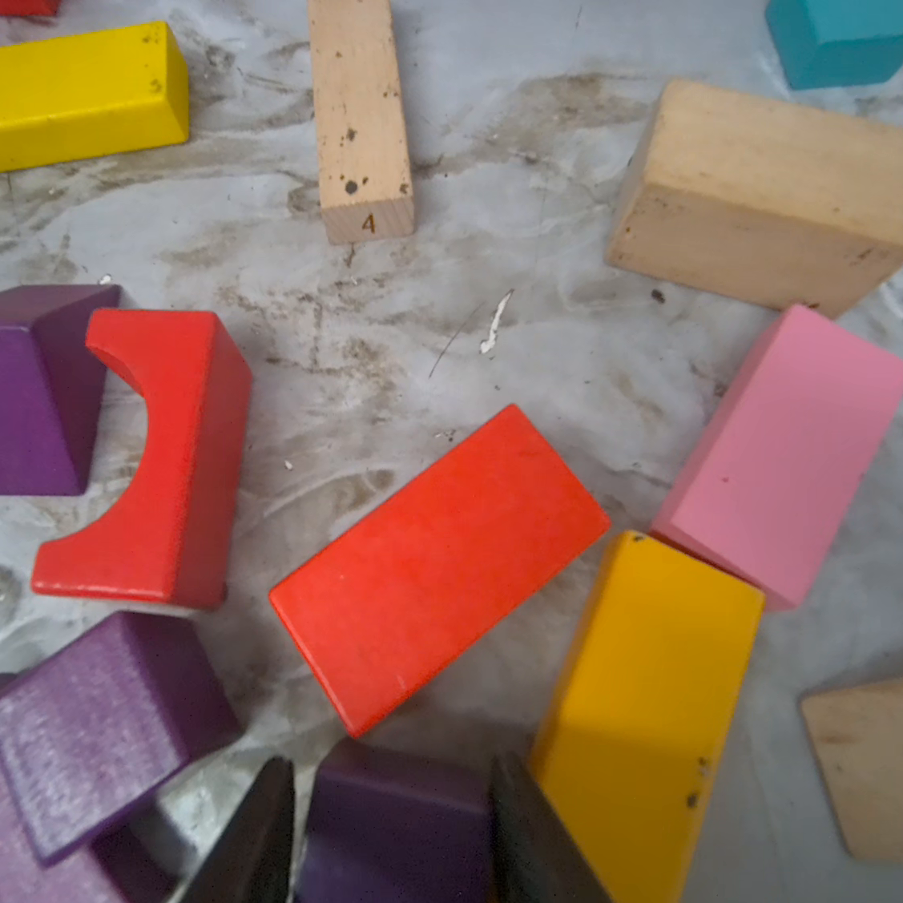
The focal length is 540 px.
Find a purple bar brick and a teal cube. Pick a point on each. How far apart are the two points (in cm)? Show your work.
Purple bar brick: pixel (392, 899), depth ≈ 8.6 cm
Teal cube: pixel (846, 42), depth ≈ 14.6 cm
Offset across the image ≈ 21.1 cm
Depth offset = 14.6 − 8.6 = 6.0 cm
Total distance = √(offset across the image² + depth offset²) = √(21.1² + 6.0²) = 21.9 cm
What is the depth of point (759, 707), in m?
0.12
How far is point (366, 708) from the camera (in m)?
0.09
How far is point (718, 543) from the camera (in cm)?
11.2
